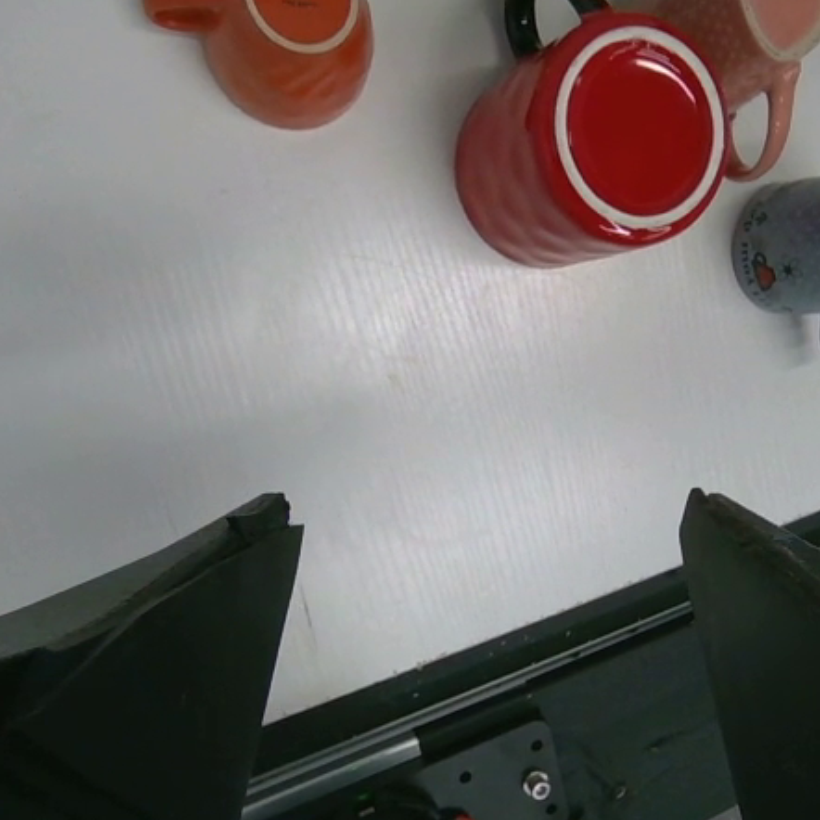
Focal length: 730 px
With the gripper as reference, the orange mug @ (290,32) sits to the left.
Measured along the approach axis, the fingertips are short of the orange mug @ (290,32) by 17.4cm.
